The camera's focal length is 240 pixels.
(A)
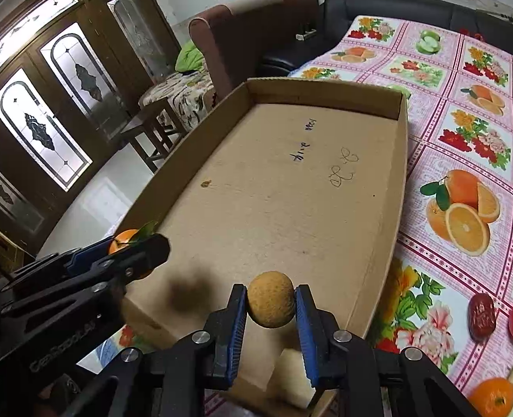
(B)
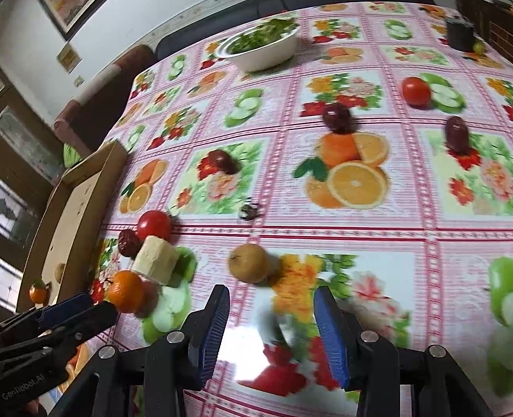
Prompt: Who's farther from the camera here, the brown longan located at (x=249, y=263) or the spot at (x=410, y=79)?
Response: spot at (x=410, y=79)

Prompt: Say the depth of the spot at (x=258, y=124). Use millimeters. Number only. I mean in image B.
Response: 258

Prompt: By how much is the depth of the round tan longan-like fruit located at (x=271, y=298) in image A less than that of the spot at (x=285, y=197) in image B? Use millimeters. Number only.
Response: 77

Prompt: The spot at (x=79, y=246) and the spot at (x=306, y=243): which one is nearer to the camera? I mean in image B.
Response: spot at (x=306, y=243)

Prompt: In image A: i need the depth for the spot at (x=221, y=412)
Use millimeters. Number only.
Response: 114

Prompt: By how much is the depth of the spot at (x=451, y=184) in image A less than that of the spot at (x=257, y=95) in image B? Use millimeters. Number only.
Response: 140

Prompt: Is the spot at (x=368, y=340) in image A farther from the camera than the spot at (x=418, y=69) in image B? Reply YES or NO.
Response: NO.

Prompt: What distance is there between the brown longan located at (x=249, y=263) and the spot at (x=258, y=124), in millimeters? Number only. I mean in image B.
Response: 174

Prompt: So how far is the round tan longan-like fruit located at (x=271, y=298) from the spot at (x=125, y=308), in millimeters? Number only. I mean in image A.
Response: 127

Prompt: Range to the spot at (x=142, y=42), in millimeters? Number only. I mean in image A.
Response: 2213

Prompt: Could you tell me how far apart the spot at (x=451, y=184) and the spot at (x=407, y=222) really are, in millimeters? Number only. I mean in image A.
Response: 69

